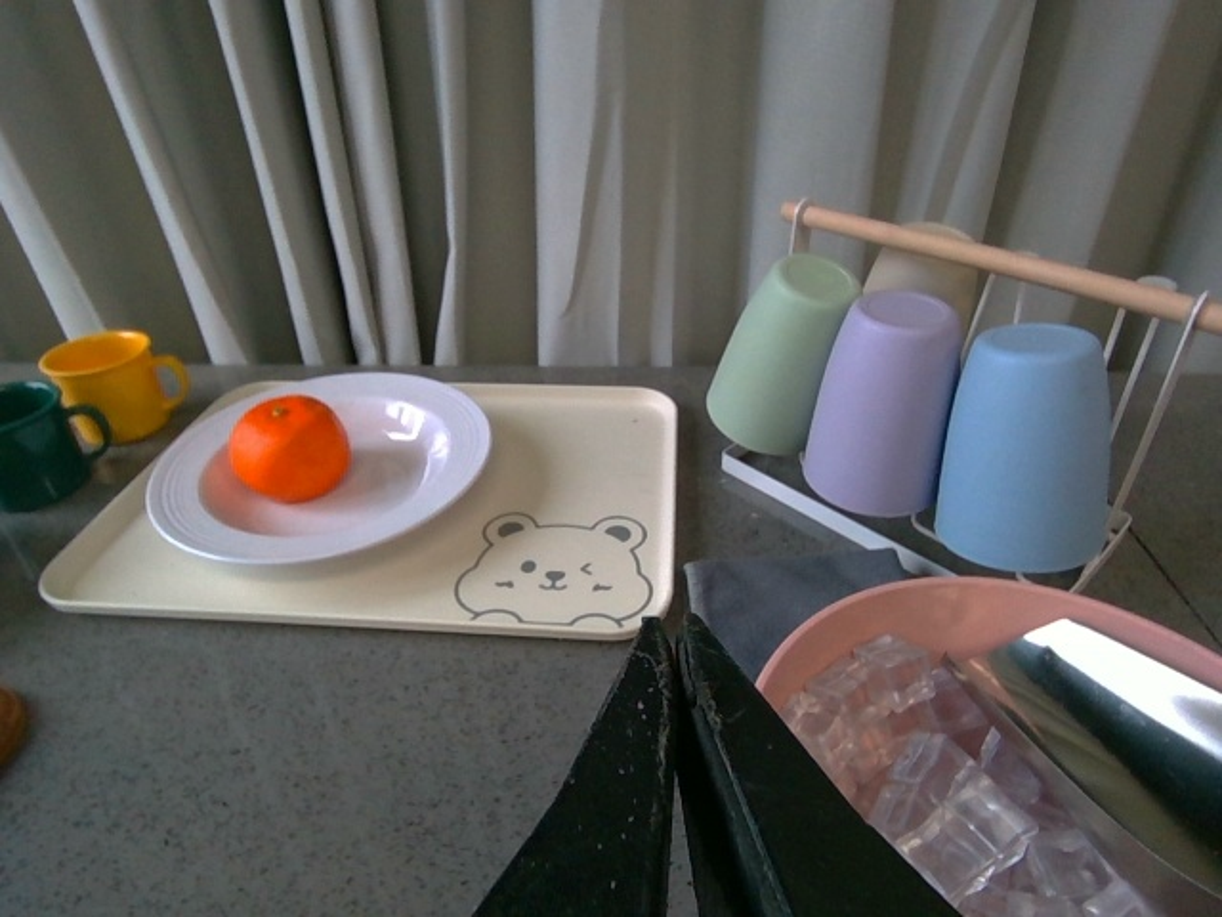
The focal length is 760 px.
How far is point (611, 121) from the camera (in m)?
0.55
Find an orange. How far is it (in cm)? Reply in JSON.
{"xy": [291, 453], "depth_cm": 48.5}
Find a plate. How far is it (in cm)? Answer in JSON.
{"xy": [417, 434], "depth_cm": 55.8}
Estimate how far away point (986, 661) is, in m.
0.31
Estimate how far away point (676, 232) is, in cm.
61.0
